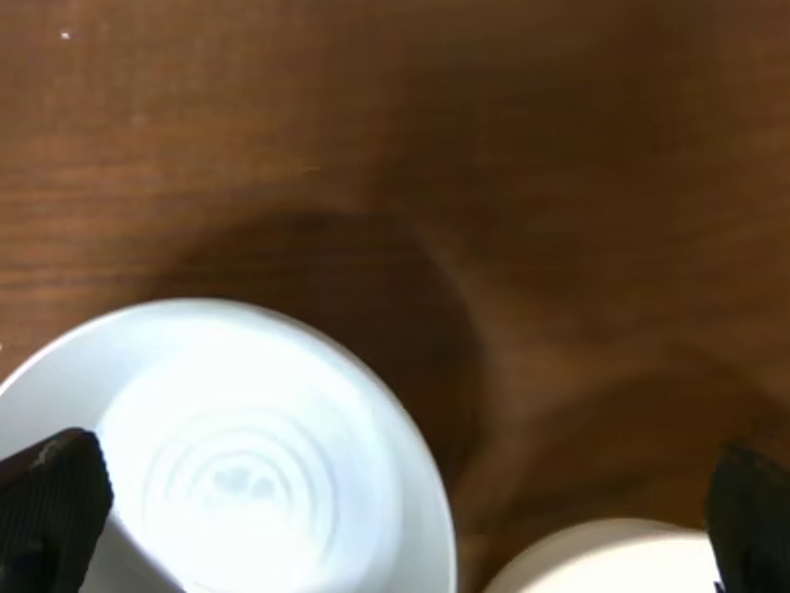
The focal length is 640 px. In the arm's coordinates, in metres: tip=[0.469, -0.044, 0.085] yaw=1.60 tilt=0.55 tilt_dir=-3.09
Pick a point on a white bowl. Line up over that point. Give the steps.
White bowl: pixel (282, 507)
Going straight down, the gripper lands at: (400, 437)
Error right in the image ≈ -0.036 m
Error up in the image ≈ -0.028 m
Image right, in the arm's axes = (cos(yaw), sin(yaw)) = (cos(1.60), sin(1.60)) = (-0.029, 1.000)
Image up, in the arm's axes = (-sin(yaw), cos(yaw)) = (-1.000, -0.029)
Move = error right × image right + error up × image up = -0.036 × (-0.029, 1.000) + (-0.028) × (-1.000, -0.029) = (0.029, -0.035) m
New position = tip + move = (0.469, -0.044) + (0.029, -0.035) = (0.498, -0.079) m
Distance to move = √(0.029² + (-0.035)²) = 0.045 m
Lined up already (within 0.02 m)? 0.045 ≥ 0.02, so no
